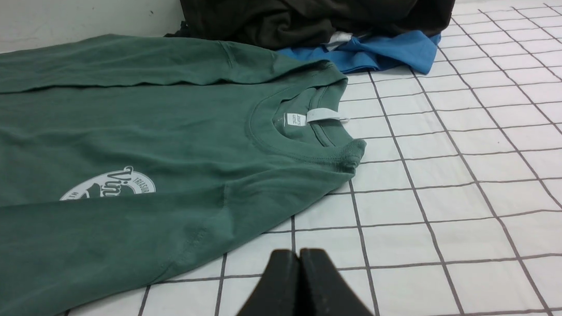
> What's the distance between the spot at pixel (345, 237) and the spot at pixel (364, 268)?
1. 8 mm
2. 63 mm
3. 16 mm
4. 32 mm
4.
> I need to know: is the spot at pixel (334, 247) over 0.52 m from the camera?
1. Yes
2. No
2.
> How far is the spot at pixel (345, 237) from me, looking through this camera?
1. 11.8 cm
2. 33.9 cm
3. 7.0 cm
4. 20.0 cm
2.
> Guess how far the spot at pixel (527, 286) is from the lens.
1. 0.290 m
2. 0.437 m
1.
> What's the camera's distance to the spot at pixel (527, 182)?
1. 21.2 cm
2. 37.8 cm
2.
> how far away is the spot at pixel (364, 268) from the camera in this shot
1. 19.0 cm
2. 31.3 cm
2.
